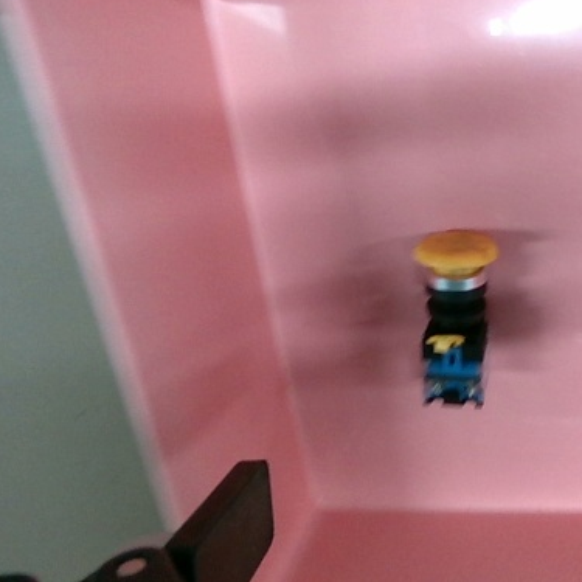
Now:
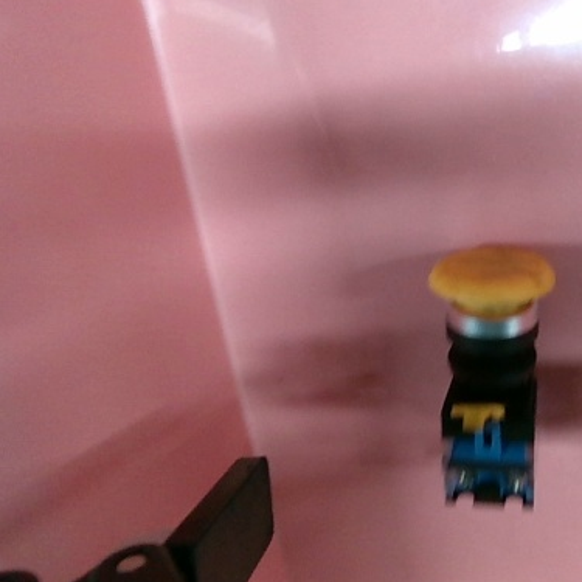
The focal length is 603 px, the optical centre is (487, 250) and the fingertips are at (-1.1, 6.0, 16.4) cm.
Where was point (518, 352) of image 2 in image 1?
[473, 300]
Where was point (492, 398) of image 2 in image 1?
[456, 332]
